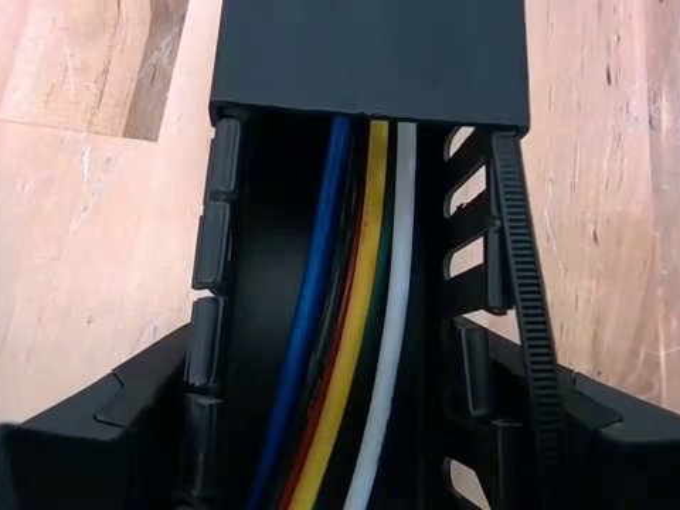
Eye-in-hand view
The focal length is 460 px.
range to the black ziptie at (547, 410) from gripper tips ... 2.0 inches
